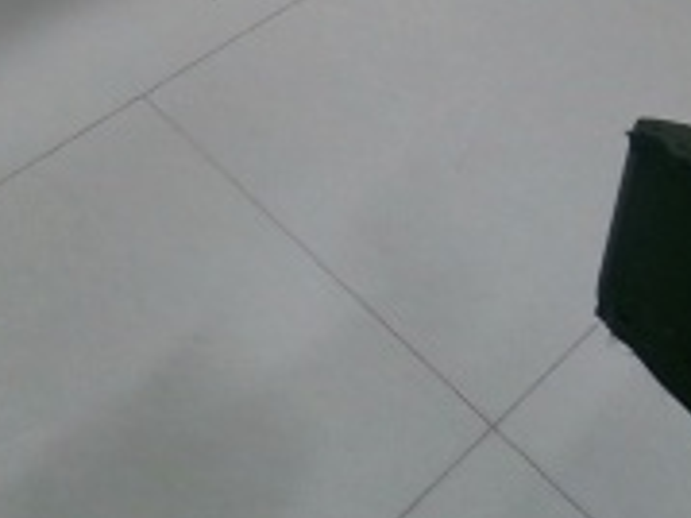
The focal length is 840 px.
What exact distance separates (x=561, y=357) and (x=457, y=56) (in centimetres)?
7.1

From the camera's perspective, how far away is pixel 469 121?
17.6cm

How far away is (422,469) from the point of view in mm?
137

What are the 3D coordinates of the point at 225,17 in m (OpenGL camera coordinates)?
(-0.027, 0.053, -0.182)

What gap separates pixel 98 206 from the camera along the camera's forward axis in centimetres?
15.2

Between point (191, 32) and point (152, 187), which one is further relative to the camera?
point (191, 32)

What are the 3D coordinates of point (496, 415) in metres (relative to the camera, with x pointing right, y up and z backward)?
(0.024, -0.026, -0.144)

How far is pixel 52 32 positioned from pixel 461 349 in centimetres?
10.8

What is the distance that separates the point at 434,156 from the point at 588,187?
30 mm

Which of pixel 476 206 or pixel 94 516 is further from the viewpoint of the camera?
pixel 476 206

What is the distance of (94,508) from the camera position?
0.409 feet

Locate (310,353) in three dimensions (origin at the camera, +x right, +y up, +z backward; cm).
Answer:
(-0.6, -1.6, -14.4)

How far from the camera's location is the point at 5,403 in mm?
130

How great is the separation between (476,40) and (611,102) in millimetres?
31

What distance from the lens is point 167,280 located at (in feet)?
0.481

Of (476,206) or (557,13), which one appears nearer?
(476,206)

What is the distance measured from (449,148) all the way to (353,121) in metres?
0.020

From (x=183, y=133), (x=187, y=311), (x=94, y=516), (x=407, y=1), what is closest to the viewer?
(x=94, y=516)

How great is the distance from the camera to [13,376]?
13.3 cm

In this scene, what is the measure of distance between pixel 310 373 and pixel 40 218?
2.26 inches

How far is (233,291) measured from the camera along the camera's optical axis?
14.8 centimetres

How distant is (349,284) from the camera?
0.498ft

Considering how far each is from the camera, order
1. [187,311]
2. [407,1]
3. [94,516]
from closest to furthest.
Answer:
[94,516] → [187,311] → [407,1]
